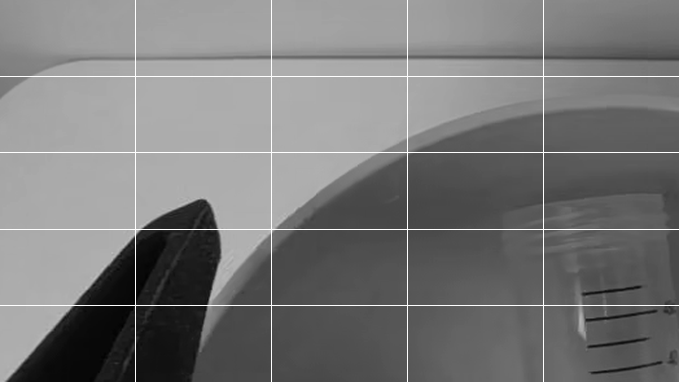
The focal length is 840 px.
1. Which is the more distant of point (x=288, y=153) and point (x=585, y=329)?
Point (x=288, y=153), it's more distant.
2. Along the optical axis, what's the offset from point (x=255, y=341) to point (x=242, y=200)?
Point (x=242, y=200) is 89 millimetres farther back.
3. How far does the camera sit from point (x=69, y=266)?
Maybe 235 millimetres.
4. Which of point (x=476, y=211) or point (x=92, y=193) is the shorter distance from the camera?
Point (x=476, y=211), it seems.
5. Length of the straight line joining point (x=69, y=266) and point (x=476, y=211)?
Roughly 126 millimetres.
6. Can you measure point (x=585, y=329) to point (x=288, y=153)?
The distance is about 118 millimetres.
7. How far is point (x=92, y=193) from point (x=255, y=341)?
About 115 millimetres.
